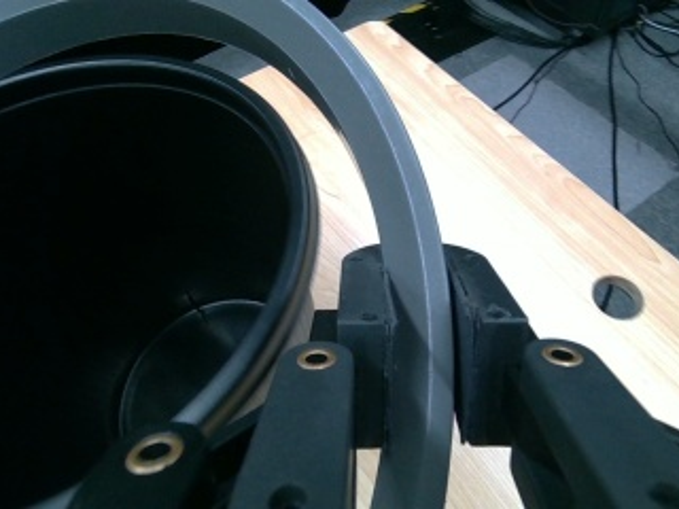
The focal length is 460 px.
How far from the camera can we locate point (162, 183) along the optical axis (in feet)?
1.008

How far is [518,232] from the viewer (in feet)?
1.630

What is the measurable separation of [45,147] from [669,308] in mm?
534

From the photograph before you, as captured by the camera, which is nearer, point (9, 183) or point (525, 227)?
point (9, 183)

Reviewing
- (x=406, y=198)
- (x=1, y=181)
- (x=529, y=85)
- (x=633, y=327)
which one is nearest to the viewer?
(x=406, y=198)

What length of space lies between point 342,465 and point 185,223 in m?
0.296

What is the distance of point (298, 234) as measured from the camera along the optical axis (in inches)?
7.71

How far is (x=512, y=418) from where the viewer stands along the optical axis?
7.4 centimetres

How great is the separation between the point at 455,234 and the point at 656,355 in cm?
22.7

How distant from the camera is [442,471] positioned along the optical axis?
3.16 inches

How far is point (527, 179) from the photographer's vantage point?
1.750 feet

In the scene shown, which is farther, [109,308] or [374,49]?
[374,49]

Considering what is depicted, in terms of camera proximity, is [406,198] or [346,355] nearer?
[346,355]

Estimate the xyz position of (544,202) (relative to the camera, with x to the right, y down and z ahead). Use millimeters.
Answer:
(236, -60, 514)

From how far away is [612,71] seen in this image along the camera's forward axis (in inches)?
61.15

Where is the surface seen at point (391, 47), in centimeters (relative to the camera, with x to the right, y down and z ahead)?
(7.9, -31.1, 68.6)

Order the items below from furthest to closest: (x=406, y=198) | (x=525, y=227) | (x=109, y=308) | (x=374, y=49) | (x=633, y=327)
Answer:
1. (x=374, y=49)
2. (x=525, y=227)
3. (x=633, y=327)
4. (x=109, y=308)
5. (x=406, y=198)

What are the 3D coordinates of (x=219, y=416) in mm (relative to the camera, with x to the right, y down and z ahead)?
(-40, 55, 160)

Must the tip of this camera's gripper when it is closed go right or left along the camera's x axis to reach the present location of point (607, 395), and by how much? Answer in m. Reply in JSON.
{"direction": "right", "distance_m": 0.018}

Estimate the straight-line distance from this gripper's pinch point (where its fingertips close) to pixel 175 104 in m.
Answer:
0.219

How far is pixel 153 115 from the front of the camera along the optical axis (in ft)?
0.924

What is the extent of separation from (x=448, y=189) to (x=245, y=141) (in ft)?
1.074

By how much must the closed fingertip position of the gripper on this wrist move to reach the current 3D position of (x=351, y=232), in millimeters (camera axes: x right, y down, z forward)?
(-3, -32, 408)

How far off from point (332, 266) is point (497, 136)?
10.82 inches

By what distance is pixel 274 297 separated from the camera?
18.1cm

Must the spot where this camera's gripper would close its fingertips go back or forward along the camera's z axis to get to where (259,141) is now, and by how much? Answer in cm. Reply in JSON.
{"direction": "forward", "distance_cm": 13.8}

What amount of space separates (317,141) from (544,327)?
1.164ft
